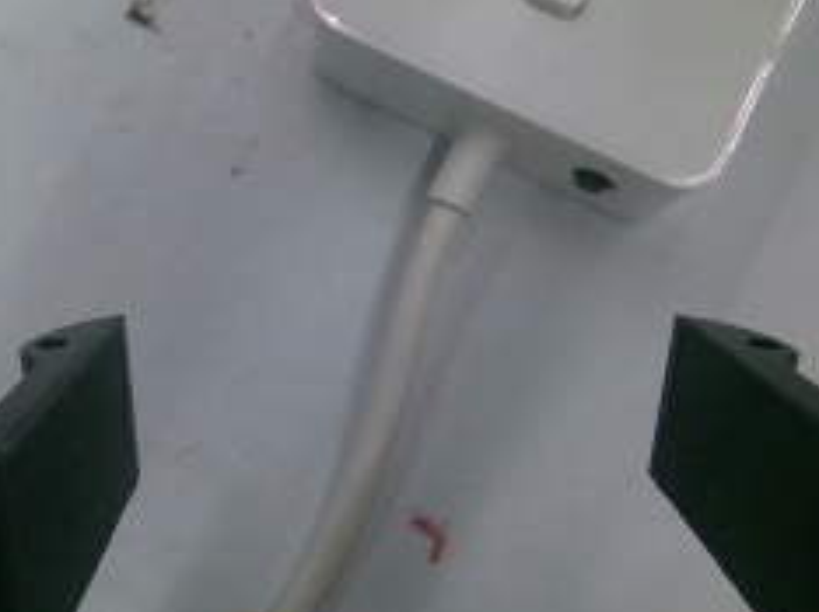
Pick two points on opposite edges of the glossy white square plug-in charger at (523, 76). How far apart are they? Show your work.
True span ≈ 8.5 cm
Edges: (327, 76), (764, 76)
Span in pixels = 764 - 327 = 437 px
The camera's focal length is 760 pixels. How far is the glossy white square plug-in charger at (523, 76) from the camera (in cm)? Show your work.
Distance = focal length · true span / span in pixels = 760 · 8.5 / 437 = 14.8 cm
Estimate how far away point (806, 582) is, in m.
0.079
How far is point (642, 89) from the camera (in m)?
0.140
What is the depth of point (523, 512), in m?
0.167
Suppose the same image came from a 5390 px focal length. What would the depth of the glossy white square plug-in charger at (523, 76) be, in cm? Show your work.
Distance = focal length · true span / span in pixels = 5390 · 8.5 / 437 = 104.8 cm
